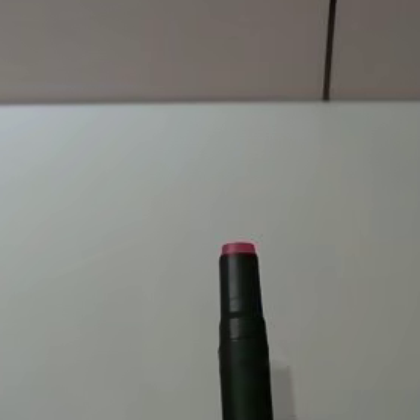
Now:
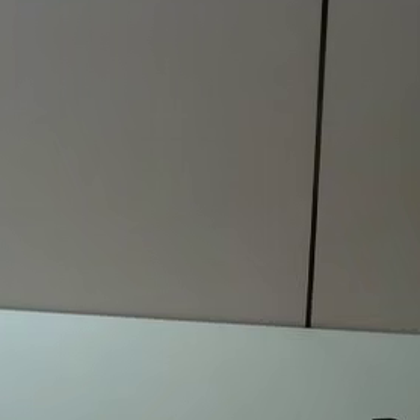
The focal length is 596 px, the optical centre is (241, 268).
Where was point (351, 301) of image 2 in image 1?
[373, 63]
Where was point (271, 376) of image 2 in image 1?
[285, 158]
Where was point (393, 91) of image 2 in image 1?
out of view
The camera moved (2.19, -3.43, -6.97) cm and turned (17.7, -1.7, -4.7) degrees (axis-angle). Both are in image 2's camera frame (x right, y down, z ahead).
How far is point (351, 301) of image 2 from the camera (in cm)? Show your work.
Match in image 1: (373, 63)
Lens distortion: small
Corrected for the turn = (373, 63) rotated by (-17.7, 1.7, 4.7) degrees = (393, 265)
Shift in x = 393 - 351 = 42 px
Pixels from centre = 393 - 241 = 152 px
Depth = (focal length × move right - pixels from centre × move ahead) / shift = (596 × 2.19 - 152 × (-6.97)) / 42 = (1305.24 - (-1059.44)) / 42 = 2364.68 / 42 = 56.3 cm
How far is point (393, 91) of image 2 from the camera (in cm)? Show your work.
Match in image 1: out of view, so can't triangulate
Depth by eye ≈ 45.7 cm
